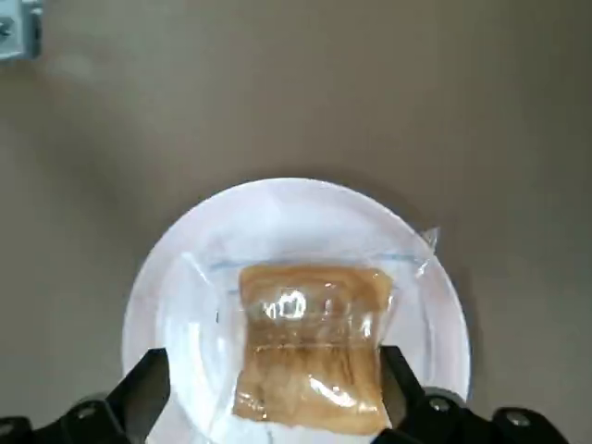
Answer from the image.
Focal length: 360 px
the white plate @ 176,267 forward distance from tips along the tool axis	62 mm.
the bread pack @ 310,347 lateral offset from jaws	15 mm right.
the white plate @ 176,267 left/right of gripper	Left.
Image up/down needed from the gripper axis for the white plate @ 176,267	Up.
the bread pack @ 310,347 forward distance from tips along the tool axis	16 mm.
